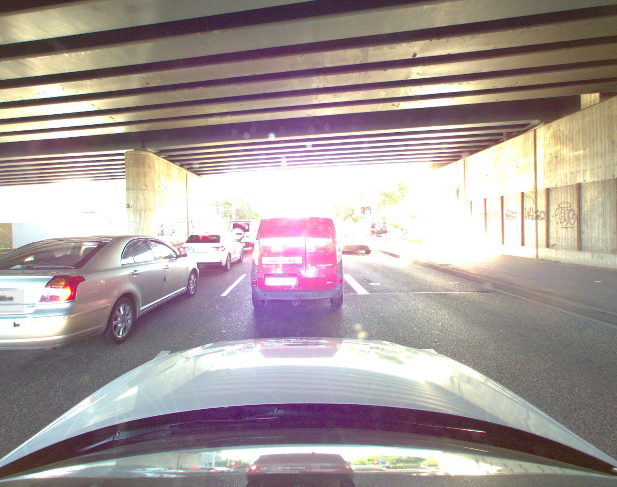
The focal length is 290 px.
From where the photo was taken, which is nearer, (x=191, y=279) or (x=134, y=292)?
(x=134, y=292)

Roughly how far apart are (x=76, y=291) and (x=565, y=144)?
1282 centimetres

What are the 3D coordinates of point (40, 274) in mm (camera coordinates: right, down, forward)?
(-2983, 337, 3066)

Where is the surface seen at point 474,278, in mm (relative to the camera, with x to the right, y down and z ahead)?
(4498, 931, 8232)

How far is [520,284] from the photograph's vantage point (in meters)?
6.93

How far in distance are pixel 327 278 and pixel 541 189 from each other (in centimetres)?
963

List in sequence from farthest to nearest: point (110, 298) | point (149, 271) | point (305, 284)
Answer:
1. point (305, 284)
2. point (149, 271)
3. point (110, 298)

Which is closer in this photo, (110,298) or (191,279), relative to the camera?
(110,298)

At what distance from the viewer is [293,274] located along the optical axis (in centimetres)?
523

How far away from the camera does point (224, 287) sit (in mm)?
7471

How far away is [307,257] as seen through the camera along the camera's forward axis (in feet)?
17.1

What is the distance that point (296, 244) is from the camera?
17.1 ft

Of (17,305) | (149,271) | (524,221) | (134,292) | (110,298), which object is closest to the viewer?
(17,305)

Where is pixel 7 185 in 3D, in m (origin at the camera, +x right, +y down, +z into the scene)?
(-23.81, -4.54, 21.28)

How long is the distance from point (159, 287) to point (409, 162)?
17.0 m

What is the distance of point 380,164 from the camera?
59.7 ft

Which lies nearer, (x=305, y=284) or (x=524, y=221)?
(x=305, y=284)

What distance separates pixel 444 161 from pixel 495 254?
25.9ft

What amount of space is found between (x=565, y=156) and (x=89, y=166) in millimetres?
22141

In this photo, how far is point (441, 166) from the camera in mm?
19001

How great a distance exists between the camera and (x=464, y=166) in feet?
48.5

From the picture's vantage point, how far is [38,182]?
19.8 metres

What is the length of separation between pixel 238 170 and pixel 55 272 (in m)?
16.1
